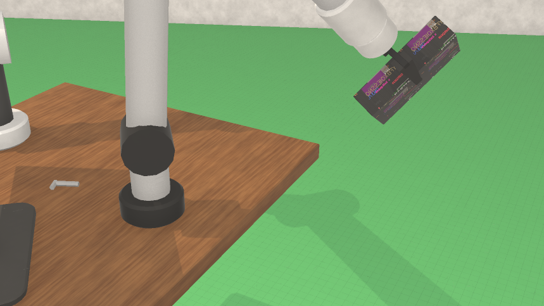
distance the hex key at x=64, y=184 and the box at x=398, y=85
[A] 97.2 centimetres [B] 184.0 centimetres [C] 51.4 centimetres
C
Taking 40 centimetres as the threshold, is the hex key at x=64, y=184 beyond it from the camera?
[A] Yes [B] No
A
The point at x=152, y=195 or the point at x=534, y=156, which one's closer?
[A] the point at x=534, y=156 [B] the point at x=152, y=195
B
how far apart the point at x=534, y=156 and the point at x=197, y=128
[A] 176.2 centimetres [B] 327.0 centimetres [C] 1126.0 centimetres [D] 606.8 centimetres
A
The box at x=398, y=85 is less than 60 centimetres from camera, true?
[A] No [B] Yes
A
